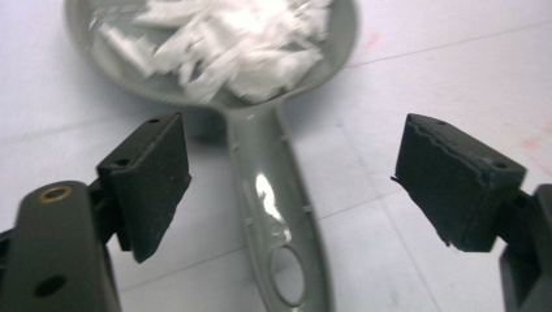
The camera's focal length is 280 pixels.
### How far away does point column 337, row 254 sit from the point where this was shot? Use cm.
14.0 cm

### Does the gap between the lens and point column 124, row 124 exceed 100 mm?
Yes

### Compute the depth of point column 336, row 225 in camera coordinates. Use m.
0.146 m

